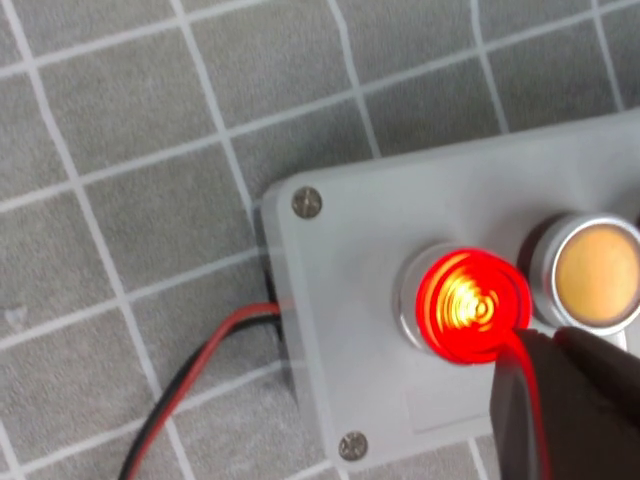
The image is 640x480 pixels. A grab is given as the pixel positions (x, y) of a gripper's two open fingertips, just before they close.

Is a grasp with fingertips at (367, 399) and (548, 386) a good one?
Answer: No

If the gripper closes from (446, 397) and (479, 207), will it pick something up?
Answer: Yes

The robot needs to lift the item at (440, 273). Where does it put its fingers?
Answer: [[416, 399], [493, 205]]

